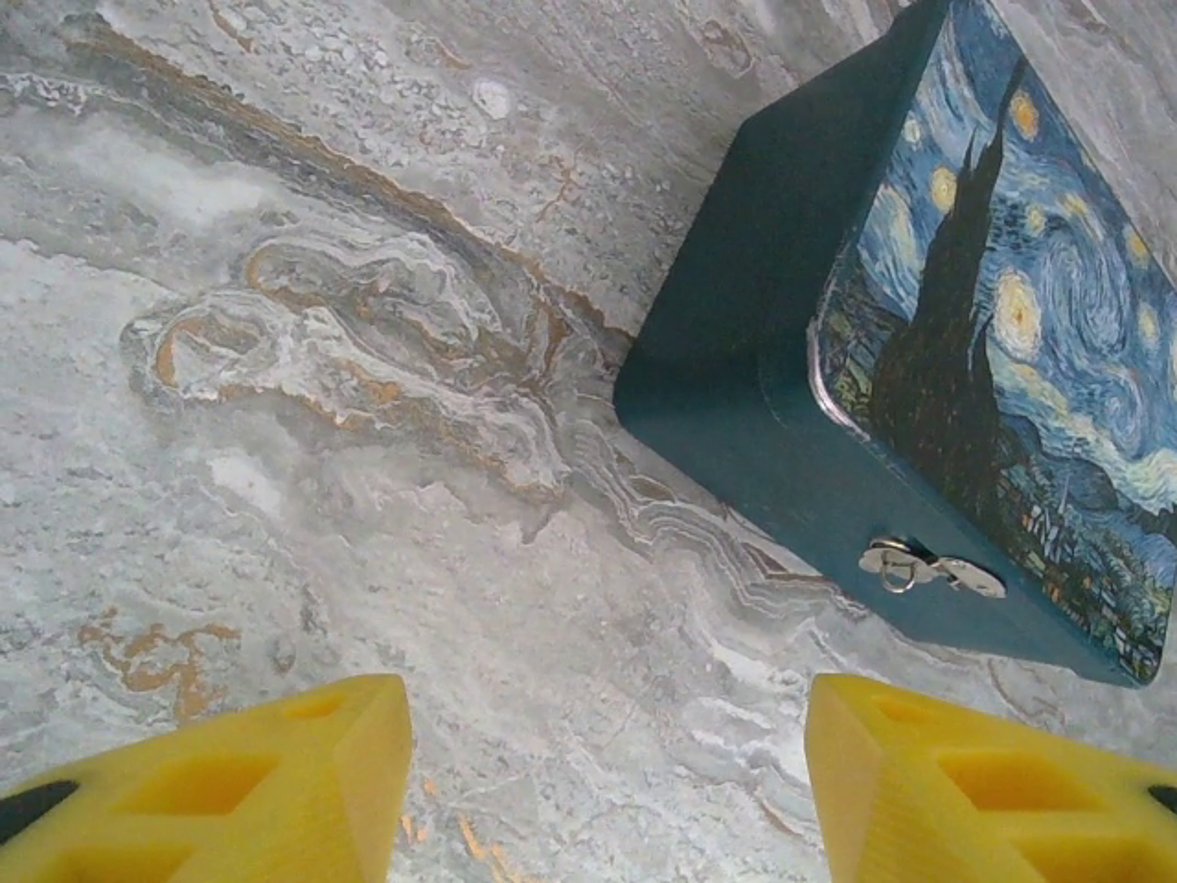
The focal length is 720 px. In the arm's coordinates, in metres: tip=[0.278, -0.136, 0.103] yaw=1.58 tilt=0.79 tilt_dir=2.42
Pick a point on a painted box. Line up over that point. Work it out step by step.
Painted box: pixel (909, 335)
Where the gripper would land: (394, 631)
Error right in the image: about 0.089 m
Error up in the image: about 0.065 m
Image right, in the arm's axes = (cos(yaw), sin(yaw)) = (cos(1.58), sin(1.58)) = (-0.009, 1.000)
Image up, in the arm's axes = (-sin(yaw), cos(yaw)) = (-1.000, -0.009)
Move = error right * image right + error up * image up = 0.089 * (-0.009, 1.000) + 0.065 * (-1.000, -0.009) = (-0.066, 0.088) m
Target = tip + move = (0.278, -0.136) + (-0.066, 0.088) = (0.212, -0.048) m
Length of the move = sqrt((-0.066)^2 + 0.088^2) = 0.110 m
Lined up already (within 0.02 m)? 0.110 >= 0.02, so no
